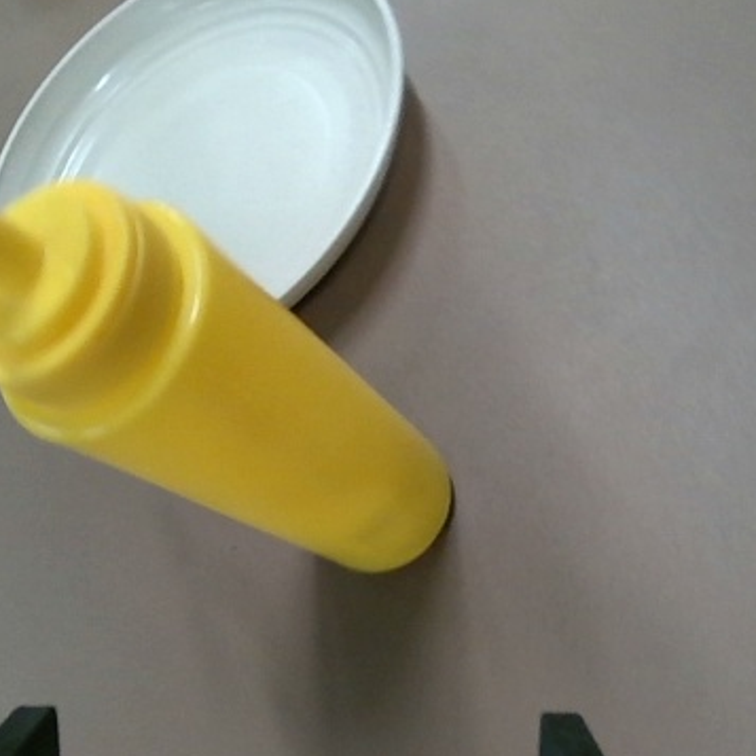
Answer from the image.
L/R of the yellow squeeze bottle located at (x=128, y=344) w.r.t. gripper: left
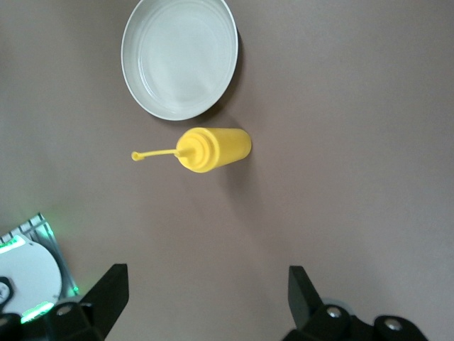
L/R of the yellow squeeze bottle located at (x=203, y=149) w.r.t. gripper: left
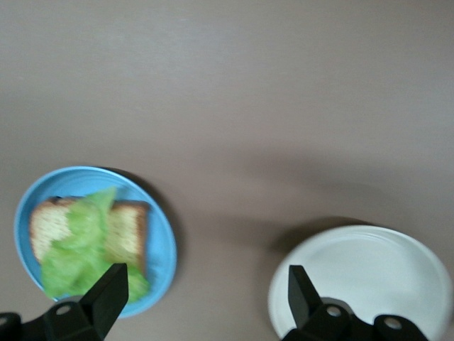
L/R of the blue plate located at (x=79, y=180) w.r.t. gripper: left
